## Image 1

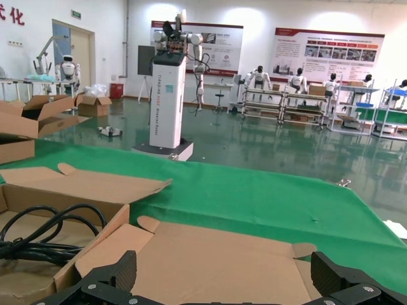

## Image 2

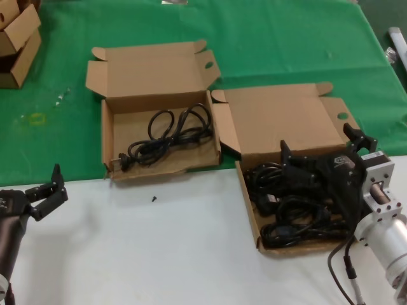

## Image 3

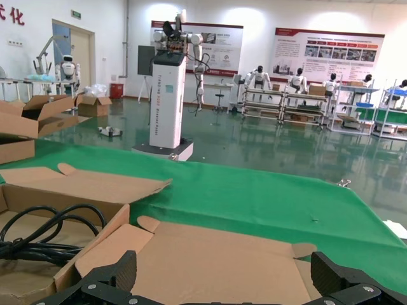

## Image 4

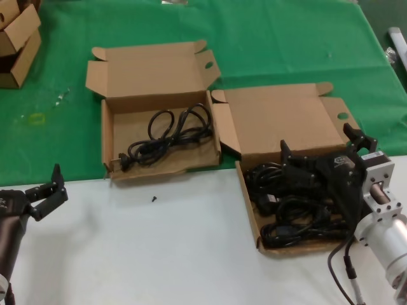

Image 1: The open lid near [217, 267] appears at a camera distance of 0.37 m.
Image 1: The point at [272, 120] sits 6.31 m from the camera.
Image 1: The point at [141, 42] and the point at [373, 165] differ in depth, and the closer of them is the point at [373, 165].
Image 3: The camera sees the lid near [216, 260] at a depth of 0.39 m.
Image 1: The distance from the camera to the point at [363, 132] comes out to 5.71 m.
